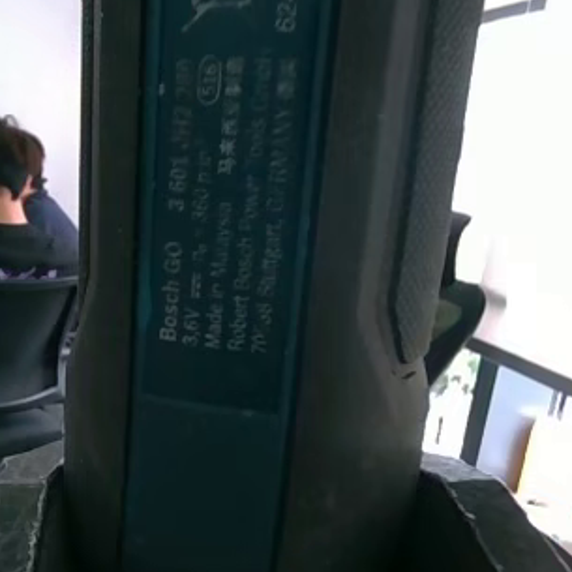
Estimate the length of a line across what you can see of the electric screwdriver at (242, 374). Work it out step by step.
True size ≈ 3.4 cm
Edges: (69, 367), (425, 383)
Size in the image = √((425 - 69)² + (383 - 367)²) = 356 px
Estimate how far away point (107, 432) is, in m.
0.070
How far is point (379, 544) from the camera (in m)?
0.074
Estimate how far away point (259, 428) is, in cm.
6.5
